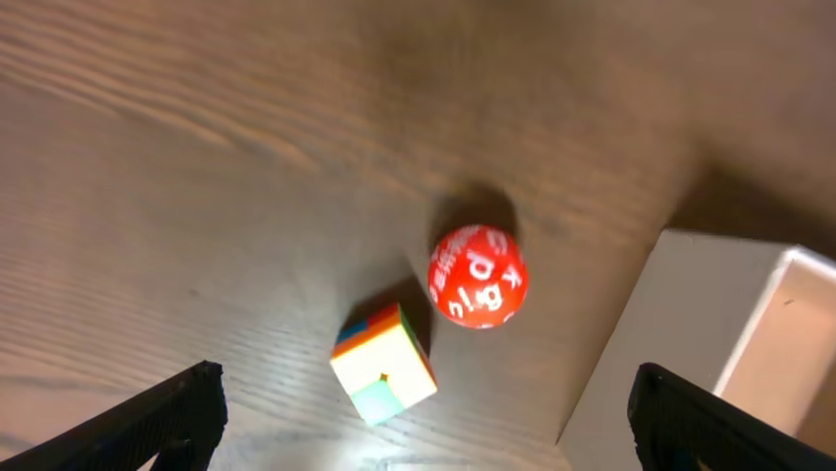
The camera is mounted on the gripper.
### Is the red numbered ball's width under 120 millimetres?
yes

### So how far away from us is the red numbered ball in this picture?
244 millimetres

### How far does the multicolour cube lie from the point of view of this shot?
256 millimetres

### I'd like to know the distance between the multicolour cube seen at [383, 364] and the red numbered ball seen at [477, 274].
79 millimetres

